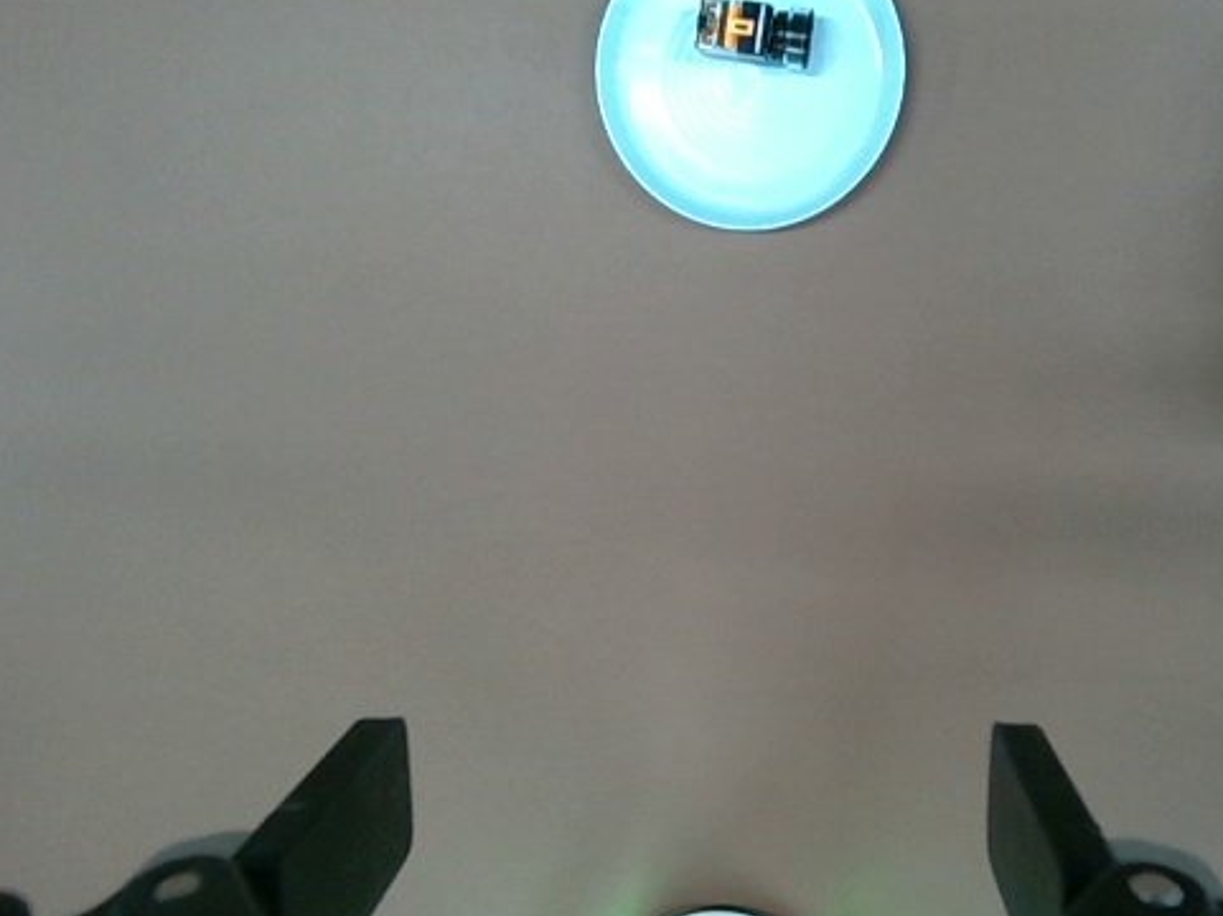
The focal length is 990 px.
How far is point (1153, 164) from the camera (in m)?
0.592
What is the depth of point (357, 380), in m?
0.664
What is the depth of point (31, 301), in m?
0.674
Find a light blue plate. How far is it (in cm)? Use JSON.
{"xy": [743, 146], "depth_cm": 60.7}
